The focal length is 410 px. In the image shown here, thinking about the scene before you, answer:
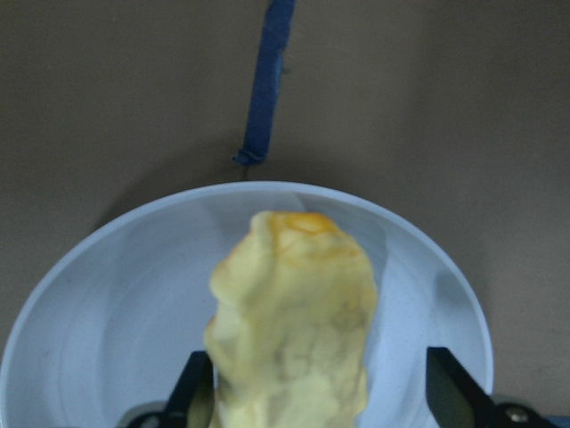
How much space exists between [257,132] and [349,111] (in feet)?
0.126

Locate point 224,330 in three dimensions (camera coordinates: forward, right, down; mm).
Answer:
(132, -20, 37)

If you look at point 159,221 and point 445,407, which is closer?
point 445,407

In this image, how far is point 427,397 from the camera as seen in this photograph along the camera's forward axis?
14.8cm

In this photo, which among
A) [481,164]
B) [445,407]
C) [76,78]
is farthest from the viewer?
[481,164]

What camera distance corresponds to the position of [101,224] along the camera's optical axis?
17.2 centimetres

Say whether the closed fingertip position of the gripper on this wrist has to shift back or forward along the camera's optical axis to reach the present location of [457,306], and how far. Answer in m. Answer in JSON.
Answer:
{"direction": "forward", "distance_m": 0.022}

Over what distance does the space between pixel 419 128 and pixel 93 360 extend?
172mm

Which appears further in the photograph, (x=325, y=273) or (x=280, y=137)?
(x=280, y=137)

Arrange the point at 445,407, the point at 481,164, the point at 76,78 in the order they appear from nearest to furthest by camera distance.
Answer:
1. the point at 445,407
2. the point at 76,78
3. the point at 481,164

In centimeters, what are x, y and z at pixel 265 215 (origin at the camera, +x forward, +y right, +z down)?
(13.5, -0.7, 0.0)

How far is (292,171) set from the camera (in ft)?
0.569

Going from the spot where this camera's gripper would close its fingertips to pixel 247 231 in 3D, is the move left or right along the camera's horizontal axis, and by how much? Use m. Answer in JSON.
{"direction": "left", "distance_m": 0.028}

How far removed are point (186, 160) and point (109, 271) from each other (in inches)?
2.13

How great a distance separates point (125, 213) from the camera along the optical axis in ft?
0.565

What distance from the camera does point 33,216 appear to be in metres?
0.169

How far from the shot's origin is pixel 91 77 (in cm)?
15.7

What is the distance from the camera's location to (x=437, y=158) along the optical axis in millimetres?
179

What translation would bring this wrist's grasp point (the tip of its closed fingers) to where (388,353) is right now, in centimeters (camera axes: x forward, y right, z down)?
(3.5, 3.6, 0.8)

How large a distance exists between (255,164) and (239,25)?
53mm

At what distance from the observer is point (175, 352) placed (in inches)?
7.45

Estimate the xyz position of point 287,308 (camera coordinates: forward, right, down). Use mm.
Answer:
(133, 0, 30)

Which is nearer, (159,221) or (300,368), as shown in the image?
(300,368)

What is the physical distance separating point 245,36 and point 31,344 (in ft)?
0.470

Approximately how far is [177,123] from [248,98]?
0.030 m

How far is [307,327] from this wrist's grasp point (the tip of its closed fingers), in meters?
0.033

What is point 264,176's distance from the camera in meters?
0.173
